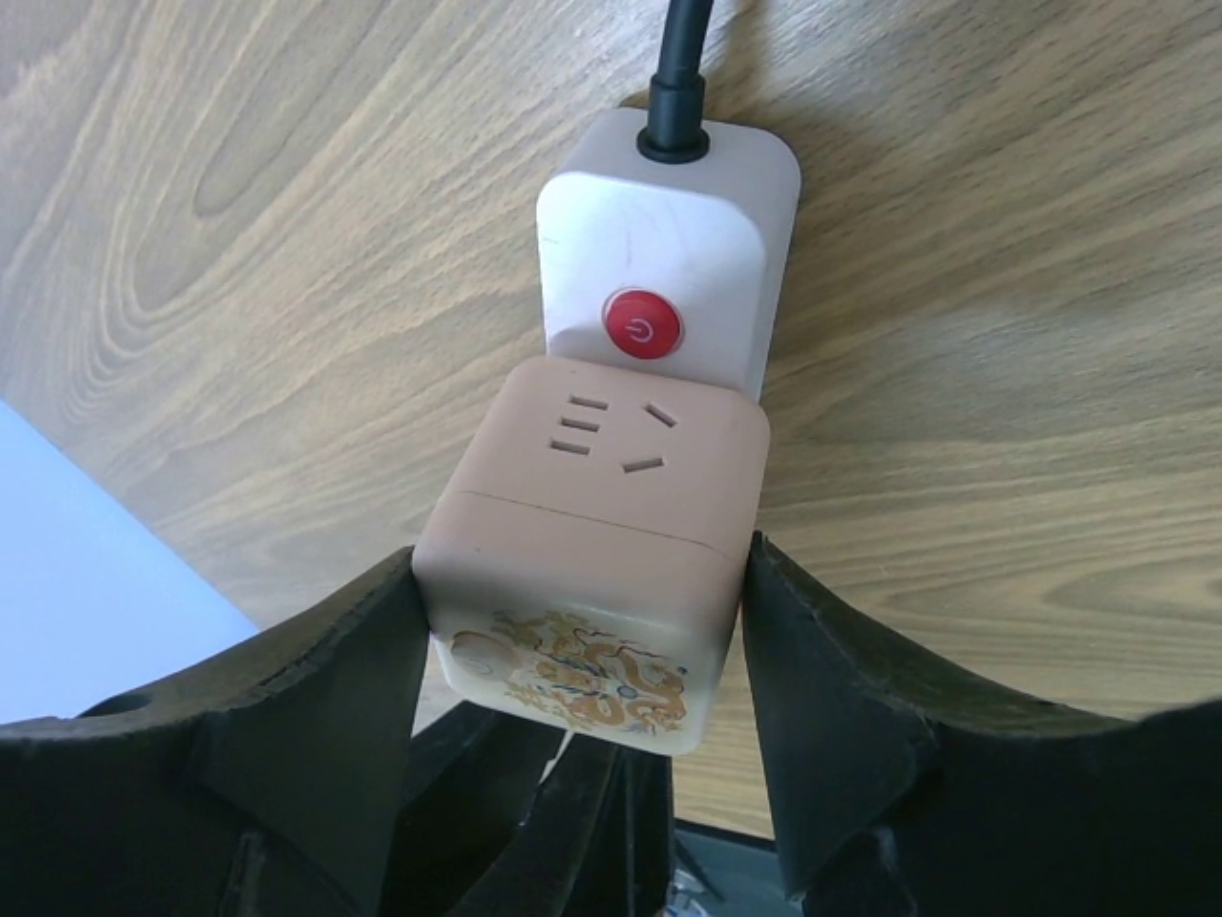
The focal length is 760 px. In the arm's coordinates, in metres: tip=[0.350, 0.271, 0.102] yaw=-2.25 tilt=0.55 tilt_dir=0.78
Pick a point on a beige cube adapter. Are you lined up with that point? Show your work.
Beige cube adapter: pixel (579, 562)
Going straight down, the gripper lands at: (587, 562)
Offset right in the picture ≈ 0.006 m
Offset up in the picture ≈ 0.018 m
Picture right, in the arm's axes = (cos(yaw), sin(yaw)) = (cos(-2.25), sin(-2.25)) = (-0.628, -0.778)
Picture up, in the arm's axes = (-sin(yaw), cos(yaw)) = (0.778, -0.628)
Move = offset right × picture right + offset up × picture up = 0.006 × (-0.628, -0.778) + 0.018 × (0.778, -0.628) = (0.010, -0.016) m
Target = tip + move = (0.350, 0.271) + (0.010, -0.016) = (0.360, 0.255) m
Distance to move = √(0.010² + (-0.016)²) = 0.019 m
Lined up (within 0.02 m)? 0.019 < 0.02, so yes
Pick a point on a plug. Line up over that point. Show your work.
Plug: pixel (663, 256)
Going straight down, the gripper lands at: (587, 562)
Offset right in the picture ≈ -0.007 m, after correcting for the viewing angle (in raw pixels, the point is right of the landing spot)
Offset up in the picture ≈ 0.044 m
Picture right, in the arm's axes = (cos(yaw), sin(yaw)) = (cos(-2.25), sin(-2.25)) = (-0.628, -0.778)
Picture up, in the arm's axes = (-sin(yaw), cos(yaw)) = (0.778, -0.628)
Move = offset right × picture right + offset up × picture up = -0.007 × (-0.628, -0.778) + 0.044 × (0.778, -0.628) = (0.039, -0.022) m
Target = tip + move = (0.350, 0.271) + (0.039, -0.022) = (0.389, 0.249) m
Distance to move = √(0.039² + (-0.022)²) = 0.045 m
Lined up to begin with (within 0.02 m)? 0.045 ≥ 0.02, so no
